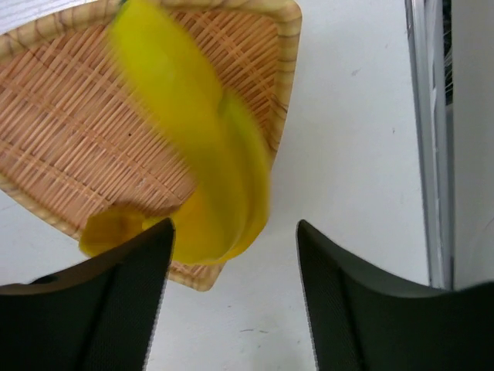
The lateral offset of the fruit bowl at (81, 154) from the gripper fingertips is 4.6 inches to the left.
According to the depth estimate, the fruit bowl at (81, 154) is 8.7 inches from the camera.
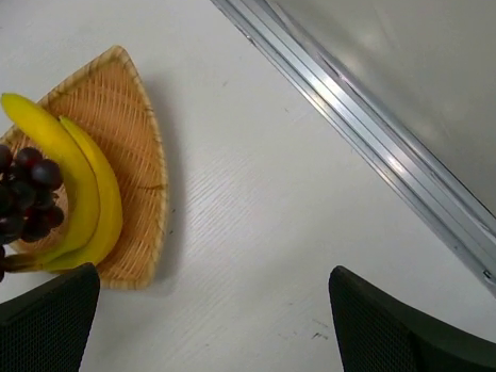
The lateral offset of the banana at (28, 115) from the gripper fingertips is 6.6 inches to the left.
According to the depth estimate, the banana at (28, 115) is 14.0 inches from the camera.
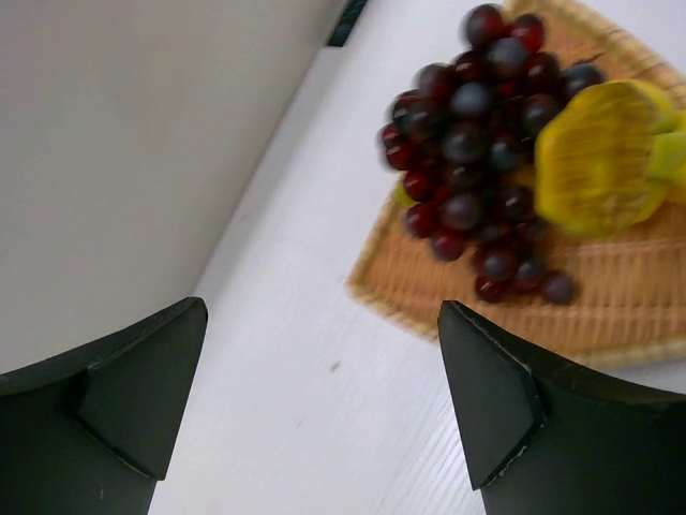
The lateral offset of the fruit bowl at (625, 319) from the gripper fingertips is 6.1 inches to the right.
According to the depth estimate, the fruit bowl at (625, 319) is 8.4 inches from the camera.
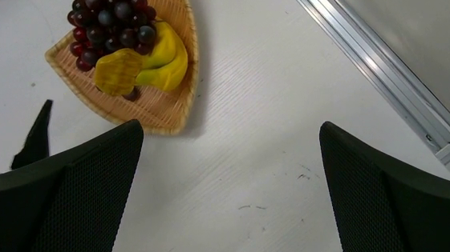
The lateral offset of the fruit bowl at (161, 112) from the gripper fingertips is 4.1 inches to the left.
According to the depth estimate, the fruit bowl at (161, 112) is 16.6 inches from the camera.
